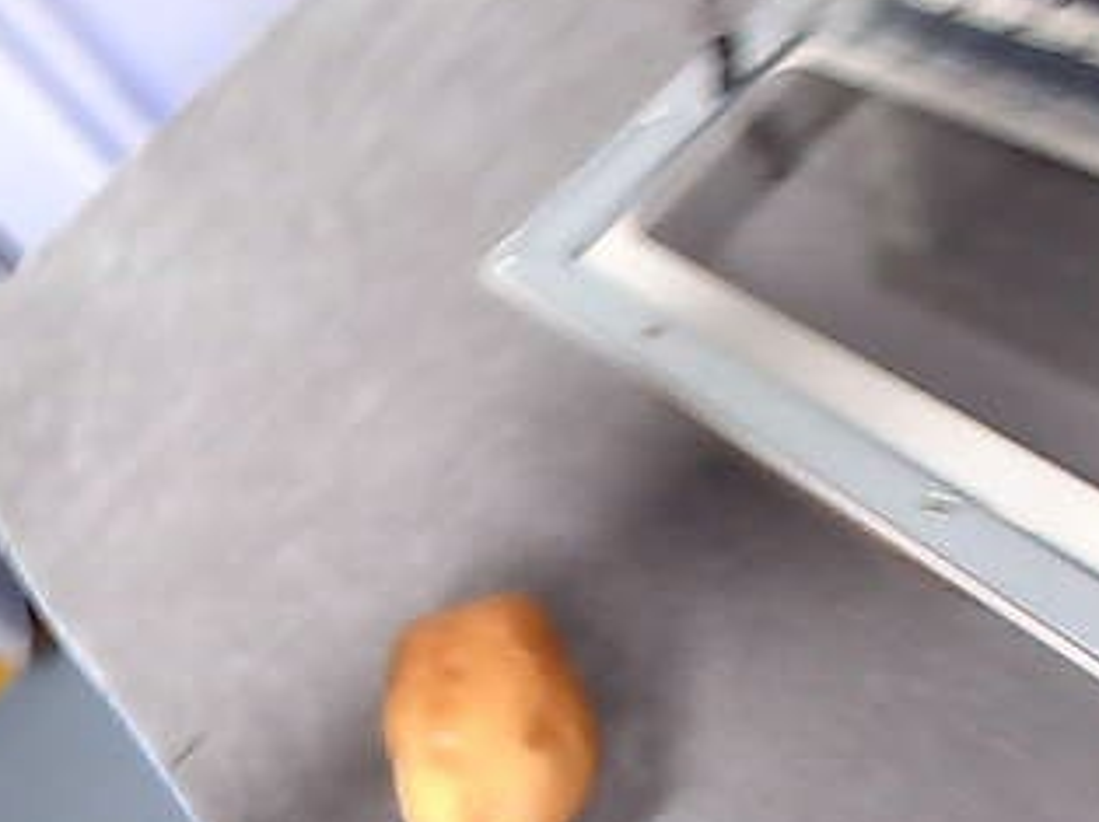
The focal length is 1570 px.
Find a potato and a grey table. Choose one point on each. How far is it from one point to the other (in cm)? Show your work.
Potato: at (491, 736), depth ≈ 45.6 cm
Grey table: at (295, 348), depth ≈ 67.5 cm
Offset across the image ≈ 16.2 cm
Depth offset = 67.5 − 45.6 = 21.9 cm
Straight-line distance = √(offset across the image² + depth offset²) = √(16.2² + 21.9²) = 27.2 cm
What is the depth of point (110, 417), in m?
0.715
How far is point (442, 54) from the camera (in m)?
0.728
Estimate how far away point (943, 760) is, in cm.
44.3
